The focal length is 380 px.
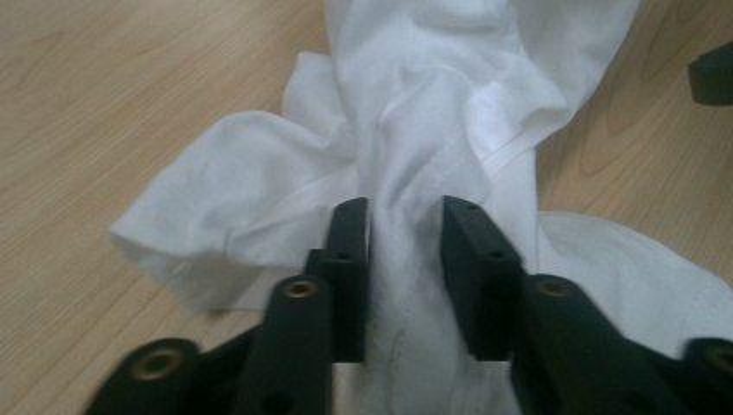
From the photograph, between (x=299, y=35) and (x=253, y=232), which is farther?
(x=299, y=35)

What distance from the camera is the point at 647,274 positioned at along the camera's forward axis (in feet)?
0.41

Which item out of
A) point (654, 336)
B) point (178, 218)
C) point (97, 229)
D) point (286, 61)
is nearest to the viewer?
point (654, 336)

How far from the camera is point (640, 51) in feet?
0.65

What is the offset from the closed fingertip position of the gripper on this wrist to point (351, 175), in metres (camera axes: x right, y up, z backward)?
(-0.016, 0.021, -0.050)

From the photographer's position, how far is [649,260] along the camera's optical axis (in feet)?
0.43

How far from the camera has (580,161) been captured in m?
0.17

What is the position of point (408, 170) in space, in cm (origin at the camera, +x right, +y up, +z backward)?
(1.3, 1.2, -11.7)

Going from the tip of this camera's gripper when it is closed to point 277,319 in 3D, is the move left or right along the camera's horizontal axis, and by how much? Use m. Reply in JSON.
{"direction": "left", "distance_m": 0.025}

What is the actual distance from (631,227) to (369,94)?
0.409 ft

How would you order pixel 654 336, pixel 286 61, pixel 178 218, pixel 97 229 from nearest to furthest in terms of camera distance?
pixel 654 336
pixel 178 218
pixel 97 229
pixel 286 61

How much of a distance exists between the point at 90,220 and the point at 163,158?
0.04 metres

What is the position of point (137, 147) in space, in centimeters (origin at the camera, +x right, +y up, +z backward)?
(-11.2, 2.9, -18.2)

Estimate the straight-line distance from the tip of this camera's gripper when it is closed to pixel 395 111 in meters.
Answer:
0.05

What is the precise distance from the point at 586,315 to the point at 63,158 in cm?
22.4

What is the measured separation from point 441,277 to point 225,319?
8.9 centimetres

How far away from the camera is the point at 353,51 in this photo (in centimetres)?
15.6

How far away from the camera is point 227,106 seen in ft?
0.62

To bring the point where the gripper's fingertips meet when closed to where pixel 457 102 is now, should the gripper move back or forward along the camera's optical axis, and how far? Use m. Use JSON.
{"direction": "forward", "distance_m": 0.024}

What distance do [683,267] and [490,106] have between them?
88mm

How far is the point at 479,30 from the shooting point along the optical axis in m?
0.15

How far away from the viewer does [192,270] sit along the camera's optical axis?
134 millimetres

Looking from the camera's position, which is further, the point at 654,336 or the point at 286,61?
the point at 286,61

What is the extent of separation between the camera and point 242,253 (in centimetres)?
13.9

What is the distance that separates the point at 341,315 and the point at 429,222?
0.04m

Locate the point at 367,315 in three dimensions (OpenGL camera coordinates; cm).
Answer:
(0.0, -2.6, -8.9)
